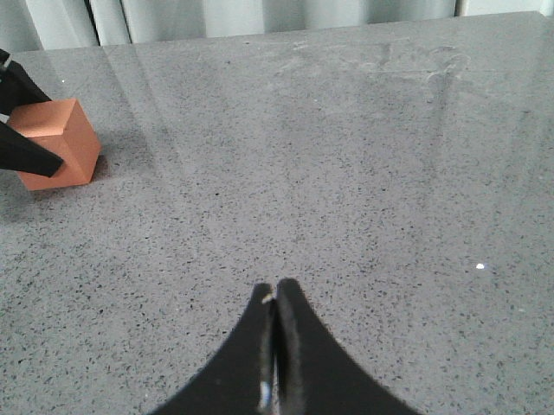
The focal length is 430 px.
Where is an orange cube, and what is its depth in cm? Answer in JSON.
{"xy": [58, 125], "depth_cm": 38.5}
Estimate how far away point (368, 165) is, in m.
0.400
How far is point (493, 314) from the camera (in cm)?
26.8
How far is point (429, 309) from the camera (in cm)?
27.5
